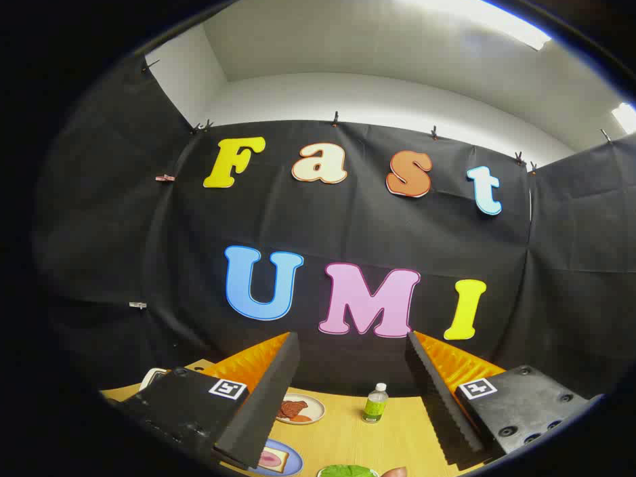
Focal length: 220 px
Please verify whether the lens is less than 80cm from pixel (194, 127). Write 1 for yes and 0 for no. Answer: 0
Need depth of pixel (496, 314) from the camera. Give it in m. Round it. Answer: 0.68m
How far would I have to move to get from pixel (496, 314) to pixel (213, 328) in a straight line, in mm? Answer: 1258mm
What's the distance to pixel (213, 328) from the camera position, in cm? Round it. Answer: 85cm
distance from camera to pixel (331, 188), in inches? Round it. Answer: 36in
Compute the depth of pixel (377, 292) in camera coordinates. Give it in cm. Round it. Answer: 76cm
